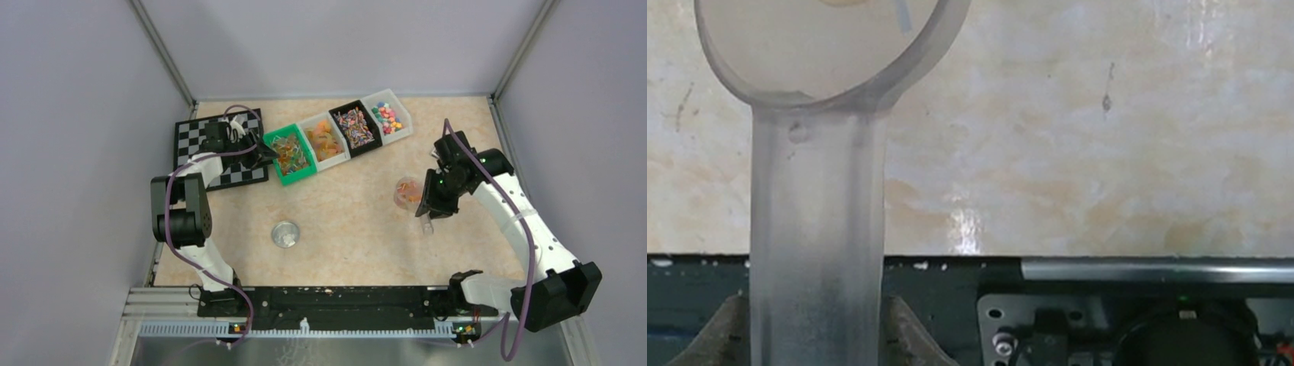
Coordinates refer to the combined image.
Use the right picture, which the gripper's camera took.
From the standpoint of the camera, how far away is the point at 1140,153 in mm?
313

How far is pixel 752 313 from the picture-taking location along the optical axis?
4.81 inches

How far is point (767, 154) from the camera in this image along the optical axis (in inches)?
4.94

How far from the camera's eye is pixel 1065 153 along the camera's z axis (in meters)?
0.32

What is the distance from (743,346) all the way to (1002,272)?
0.866 ft

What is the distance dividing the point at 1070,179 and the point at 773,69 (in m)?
0.22

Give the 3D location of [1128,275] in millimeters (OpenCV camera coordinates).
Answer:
(75, 46, 354)

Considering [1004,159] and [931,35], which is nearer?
[931,35]

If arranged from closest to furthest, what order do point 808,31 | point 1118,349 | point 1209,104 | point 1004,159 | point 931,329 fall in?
point 808,31, point 1209,104, point 1004,159, point 1118,349, point 931,329

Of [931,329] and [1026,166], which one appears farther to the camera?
[931,329]

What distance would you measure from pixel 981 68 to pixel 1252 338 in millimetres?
181

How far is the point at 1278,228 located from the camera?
1.084 feet

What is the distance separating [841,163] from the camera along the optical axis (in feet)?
0.41

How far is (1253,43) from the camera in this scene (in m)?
0.28

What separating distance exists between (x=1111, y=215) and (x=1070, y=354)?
3.55 inches

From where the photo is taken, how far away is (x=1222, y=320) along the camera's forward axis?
1.108 feet

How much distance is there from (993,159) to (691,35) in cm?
14.9

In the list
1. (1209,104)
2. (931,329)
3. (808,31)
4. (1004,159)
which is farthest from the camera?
(931,329)

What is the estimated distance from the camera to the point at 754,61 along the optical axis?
125mm

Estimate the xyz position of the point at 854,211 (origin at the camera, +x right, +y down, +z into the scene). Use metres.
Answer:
(-0.022, 0.005, 0.128)

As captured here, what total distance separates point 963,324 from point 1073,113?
0.463 feet

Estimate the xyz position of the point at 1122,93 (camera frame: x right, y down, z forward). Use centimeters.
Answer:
(6.0, -3.6, 29.7)

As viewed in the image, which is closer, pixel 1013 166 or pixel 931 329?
pixel 1013 166
